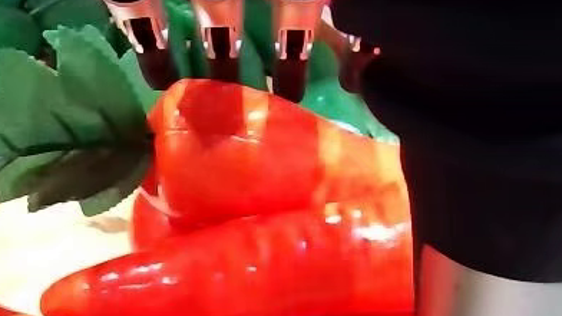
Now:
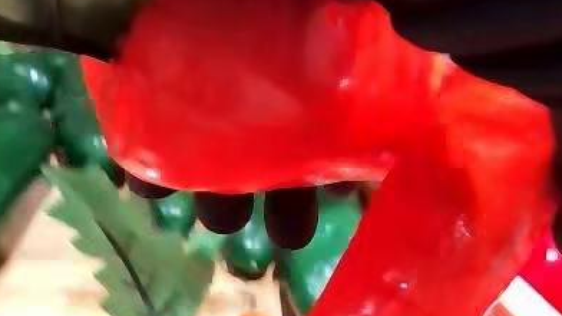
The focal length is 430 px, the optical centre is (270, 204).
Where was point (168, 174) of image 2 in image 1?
moved
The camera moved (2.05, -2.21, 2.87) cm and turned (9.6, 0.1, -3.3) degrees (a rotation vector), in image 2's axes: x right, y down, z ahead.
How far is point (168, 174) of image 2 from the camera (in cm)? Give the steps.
In image 1: it moved, so can't triangulate
Depth ≈ 7.5 cm
